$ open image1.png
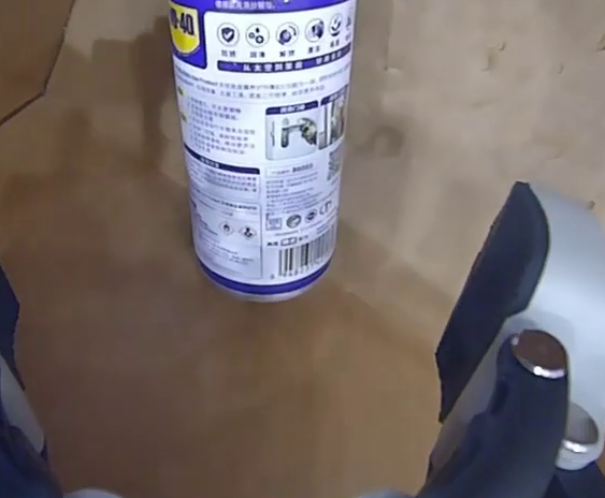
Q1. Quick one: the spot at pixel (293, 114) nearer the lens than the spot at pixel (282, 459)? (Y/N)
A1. Y.

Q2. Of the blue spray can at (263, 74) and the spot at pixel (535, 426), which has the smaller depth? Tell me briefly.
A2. Looks like the spot at pixel (535, 426).

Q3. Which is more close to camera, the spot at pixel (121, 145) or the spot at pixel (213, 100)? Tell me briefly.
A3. The spot at pixel (213, 100), by the look of it.

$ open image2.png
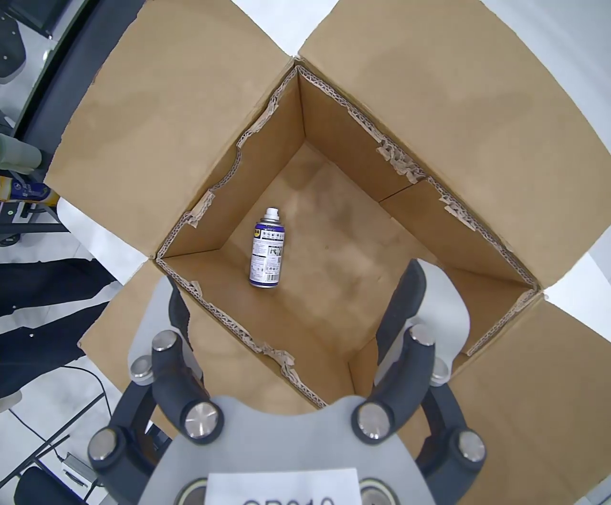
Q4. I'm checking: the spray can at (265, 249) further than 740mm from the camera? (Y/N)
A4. N.

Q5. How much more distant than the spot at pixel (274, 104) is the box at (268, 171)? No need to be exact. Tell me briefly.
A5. Around 106mm, I think.

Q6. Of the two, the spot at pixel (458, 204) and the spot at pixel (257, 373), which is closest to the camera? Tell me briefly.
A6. The spot at pixel (458, 204), by the look of it.

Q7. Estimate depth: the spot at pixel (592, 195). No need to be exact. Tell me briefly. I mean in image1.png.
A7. 169mm.

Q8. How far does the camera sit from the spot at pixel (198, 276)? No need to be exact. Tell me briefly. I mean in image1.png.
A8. Somewhere near 163mm.

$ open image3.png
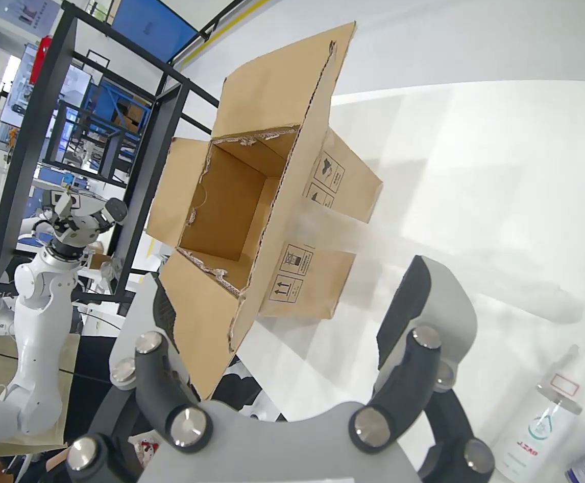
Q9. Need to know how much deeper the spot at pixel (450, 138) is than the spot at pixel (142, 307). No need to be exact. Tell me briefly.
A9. Roughly 249mm farther from the camera.

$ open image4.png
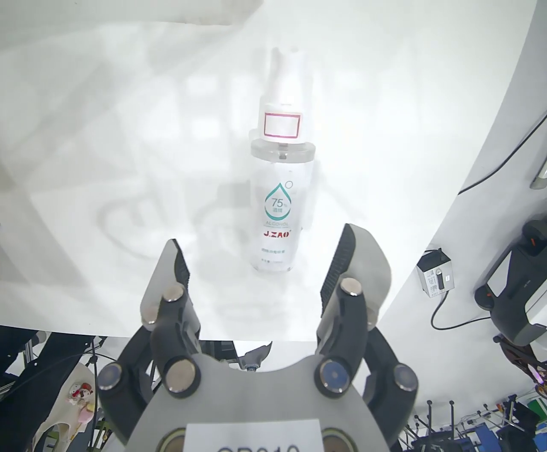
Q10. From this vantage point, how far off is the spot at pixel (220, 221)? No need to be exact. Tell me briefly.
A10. 186mm, roughly.

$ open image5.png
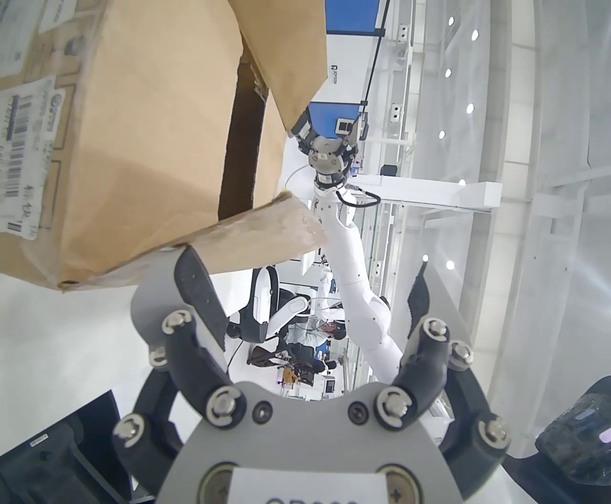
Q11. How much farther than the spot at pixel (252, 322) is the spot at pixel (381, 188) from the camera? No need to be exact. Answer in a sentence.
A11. It's 3720mm deeper.

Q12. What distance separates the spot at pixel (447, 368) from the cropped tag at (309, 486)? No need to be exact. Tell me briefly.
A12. Just about 53mm.

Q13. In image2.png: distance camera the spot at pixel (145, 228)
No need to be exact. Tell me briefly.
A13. Close to 227mm.

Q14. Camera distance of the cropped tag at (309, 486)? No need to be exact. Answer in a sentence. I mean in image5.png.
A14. I'd estimate 45mm.

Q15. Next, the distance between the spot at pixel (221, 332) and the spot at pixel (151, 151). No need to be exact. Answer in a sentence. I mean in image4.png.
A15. I'd say 242mm.

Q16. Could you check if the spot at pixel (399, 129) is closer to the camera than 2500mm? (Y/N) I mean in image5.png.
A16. N.

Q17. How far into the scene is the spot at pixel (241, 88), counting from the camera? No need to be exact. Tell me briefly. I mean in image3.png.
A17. Maybe 434mm.

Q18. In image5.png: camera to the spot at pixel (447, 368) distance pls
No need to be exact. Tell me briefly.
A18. Approximately 72mm.

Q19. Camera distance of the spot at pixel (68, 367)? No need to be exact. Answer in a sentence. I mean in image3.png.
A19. It's roughly 610mm from the lens.

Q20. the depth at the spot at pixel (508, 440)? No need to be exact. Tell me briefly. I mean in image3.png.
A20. 216mm or so.

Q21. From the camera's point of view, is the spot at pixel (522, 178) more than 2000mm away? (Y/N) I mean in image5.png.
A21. Y.

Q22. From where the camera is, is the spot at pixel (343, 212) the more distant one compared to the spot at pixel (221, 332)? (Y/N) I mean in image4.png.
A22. N.

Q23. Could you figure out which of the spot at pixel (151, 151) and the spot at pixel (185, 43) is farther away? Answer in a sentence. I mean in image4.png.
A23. The spot at pixel (151, 151) is the more distant one.

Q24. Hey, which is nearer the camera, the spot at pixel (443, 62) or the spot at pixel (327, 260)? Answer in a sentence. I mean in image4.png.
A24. The spot at pixel (443, 62) is the nearer one.

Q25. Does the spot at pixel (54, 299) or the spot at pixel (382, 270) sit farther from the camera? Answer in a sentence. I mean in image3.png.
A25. The spot at pixel (54, 299) is the more distant one.

